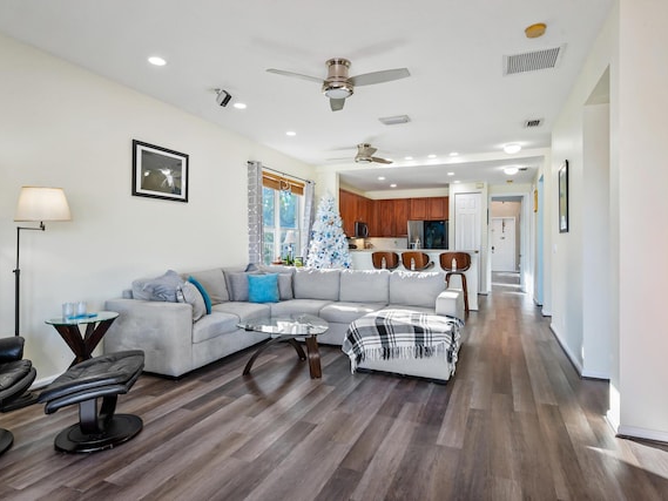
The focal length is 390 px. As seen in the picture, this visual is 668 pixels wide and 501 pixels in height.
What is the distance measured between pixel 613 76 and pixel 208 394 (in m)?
3.64

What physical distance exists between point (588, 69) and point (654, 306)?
202 cm

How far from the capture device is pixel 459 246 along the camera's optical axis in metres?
9.18

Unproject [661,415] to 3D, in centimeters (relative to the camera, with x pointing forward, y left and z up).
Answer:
(231, -195, -99)

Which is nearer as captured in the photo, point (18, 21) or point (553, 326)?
point (18, 21)

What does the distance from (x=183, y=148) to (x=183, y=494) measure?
384 cm

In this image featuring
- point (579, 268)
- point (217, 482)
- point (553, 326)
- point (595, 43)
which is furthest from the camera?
point (553, 326)

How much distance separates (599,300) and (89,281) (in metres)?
4.54

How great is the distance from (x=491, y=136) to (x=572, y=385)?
11.9ft

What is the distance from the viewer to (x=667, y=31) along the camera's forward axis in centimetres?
228

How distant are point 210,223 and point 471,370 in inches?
141

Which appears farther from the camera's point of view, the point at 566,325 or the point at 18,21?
the point at 566,325

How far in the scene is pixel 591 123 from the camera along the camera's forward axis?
11.1ft

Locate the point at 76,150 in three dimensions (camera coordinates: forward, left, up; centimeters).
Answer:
(345, 230, 89)

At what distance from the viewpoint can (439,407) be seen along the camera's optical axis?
2.81 metres

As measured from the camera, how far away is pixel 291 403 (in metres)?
2.89

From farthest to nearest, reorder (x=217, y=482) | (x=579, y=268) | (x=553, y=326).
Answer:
(x=553, y=326) > (x=579, y=268) > (x=217, y=482)

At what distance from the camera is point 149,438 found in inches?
93.4

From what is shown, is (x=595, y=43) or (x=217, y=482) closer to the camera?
(x=217, y=482)

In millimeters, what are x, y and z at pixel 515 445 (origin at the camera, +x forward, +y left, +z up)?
(2281, -1073, -1149)

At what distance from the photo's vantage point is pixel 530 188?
30.0ft

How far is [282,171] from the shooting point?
6737 millimetres

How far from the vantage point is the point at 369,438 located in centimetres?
237
